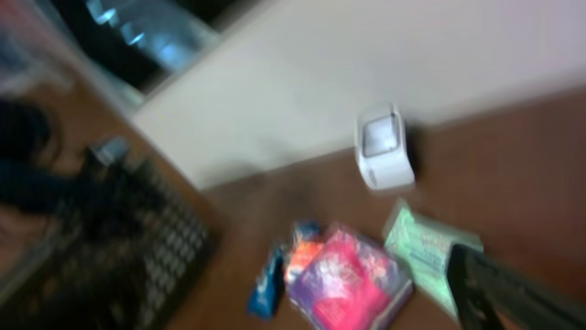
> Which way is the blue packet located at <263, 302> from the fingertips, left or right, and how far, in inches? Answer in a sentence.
The lateral move that lines the hand up with the blue packet located at <263, 302> is 1.8 in left.
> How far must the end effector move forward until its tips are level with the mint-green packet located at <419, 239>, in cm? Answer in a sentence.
Along the tool axis, the mint-green packet located at <419, 239> sits beyond the tool tip by 22.0 cm.
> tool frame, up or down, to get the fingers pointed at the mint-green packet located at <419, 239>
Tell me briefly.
You'd move down.
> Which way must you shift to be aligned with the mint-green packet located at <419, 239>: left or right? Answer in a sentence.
The lateral correction needed for the mint-green packet located at <419, 239> is to the right.
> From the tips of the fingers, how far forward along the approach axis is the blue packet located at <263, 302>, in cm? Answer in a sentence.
The forward offset of the blue packet located at <263, 302> from the gripper's fingertips along the gripper's axis is 26.9 cm.
